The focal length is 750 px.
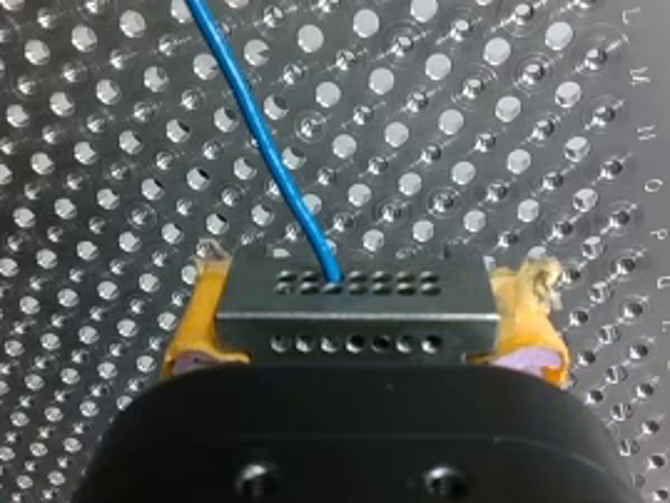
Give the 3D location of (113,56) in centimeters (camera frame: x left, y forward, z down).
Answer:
(8.2, 28.1, -7.2)

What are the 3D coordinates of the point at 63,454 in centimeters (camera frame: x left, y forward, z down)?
(13.7, 38.3, 10.2)

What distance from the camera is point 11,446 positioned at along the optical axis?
0.38 metres

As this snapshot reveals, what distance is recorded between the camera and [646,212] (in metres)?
0.29

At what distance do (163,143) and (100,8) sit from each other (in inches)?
2.09

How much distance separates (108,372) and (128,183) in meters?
0.10

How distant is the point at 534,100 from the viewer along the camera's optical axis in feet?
0.92

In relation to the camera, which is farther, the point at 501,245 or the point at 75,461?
the point at 75,461

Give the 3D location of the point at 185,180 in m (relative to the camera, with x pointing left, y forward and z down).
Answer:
(0.060, 0.304, -0.029)

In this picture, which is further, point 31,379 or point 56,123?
point 31,379

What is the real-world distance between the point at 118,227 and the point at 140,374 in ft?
0.25

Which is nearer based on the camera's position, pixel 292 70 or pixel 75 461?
pixel 292 70

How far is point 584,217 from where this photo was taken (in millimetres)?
299

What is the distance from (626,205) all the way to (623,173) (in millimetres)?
14

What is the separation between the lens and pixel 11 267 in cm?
33.1

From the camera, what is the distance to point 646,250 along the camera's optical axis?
30.1cm

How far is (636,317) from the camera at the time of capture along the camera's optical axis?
1.038 ft

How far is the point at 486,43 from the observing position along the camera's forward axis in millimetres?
272

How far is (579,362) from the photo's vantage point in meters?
0.33

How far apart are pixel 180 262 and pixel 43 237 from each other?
0.06 m
